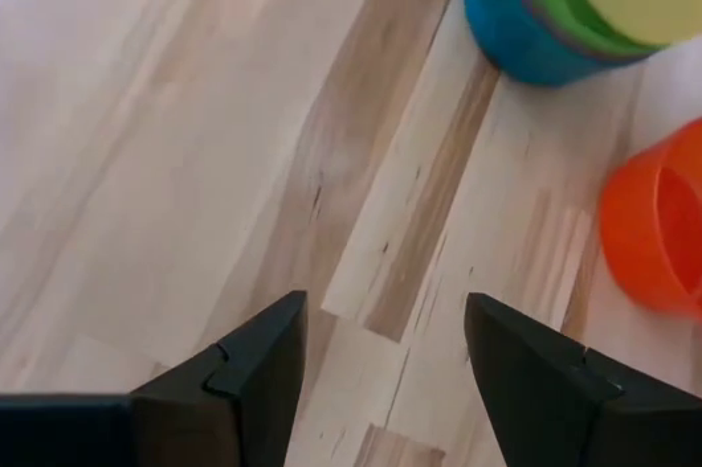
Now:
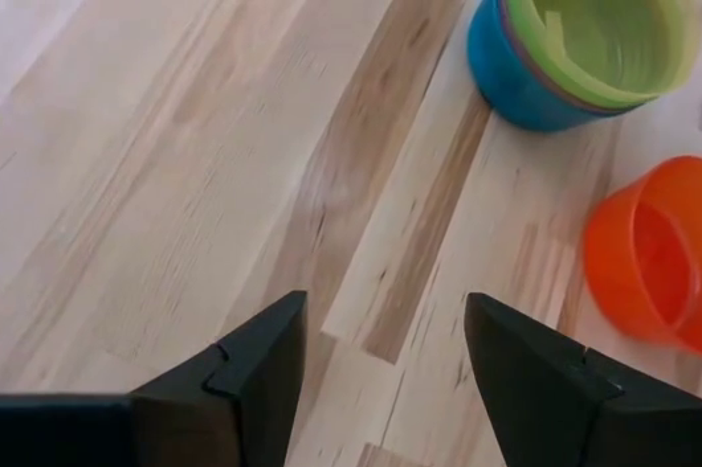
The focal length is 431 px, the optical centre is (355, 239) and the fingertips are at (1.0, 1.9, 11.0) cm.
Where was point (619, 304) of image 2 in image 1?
[636, 275]
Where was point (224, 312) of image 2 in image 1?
[217, 290]
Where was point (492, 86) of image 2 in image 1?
[497, 47]
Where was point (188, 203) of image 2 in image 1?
[173, 174]
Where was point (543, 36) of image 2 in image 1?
out of view
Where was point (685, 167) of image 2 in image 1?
out of view
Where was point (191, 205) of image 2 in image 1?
[176, 176]
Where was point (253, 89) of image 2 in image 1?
[240, 45]
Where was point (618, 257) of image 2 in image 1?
[639, 225]
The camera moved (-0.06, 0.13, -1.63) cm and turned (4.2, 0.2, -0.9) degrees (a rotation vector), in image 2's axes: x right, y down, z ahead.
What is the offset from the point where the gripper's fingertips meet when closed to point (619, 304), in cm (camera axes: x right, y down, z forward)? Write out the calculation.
In image 1: (636, 275)
Lens distortion: small
With the camera's turn undone = (636, 275) rotated by (-4.2, -0.2, 0.9) degrees = (636, 311)
Shift in x = 636 - 619 = 17 px
Pixels from centre = 636 - 355 = 281 px
Depth = (focal length · move right - pixels from centre · move ahead) / shift = (431 · (-0.06) - 281 · (-1.63)) / 17 = (-25.86 - (-458.03)) / 17 = 432.17 / 17 = 25.4 cm
Right of the camera ≈ 15.7 cm
Down from the camera ≈ 3.9 cm
Offset = (right, down, depth) - fingertips = (15.7, 3.9, 25.4) - (1.0, 1.9, 11.0) = (14.7, 2.0, 14.4) cm
Between the fingers? no
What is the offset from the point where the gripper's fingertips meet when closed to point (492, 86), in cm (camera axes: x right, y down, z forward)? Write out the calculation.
In image 1: (497, 47)
Lens distortion: small
With the camera's turn undone = (497, 47) rotated by (-4.2, -0.2, 0.9) degrees = (494, 86)
Shift in x = 494 - 492 = 2 px, too small to triangulate
Estimated depth ≈ 25.4 cm
Right of the camera = (x - centre x) · depth / focal length = (492 - 355) · 25.4 / 431 = 8.1 cm
Down from the camera = (y - centre y) · depth / focal length = (86 - 239) · 25.4 / 431 = -9.0 cm
Offset = (right, down, depth) - fingertips = (8.1, -9.0, 25.4) - (1.0, 1.9, 11.0) = (7.1, -10.9, 14.4) cm
Between the fingers? no
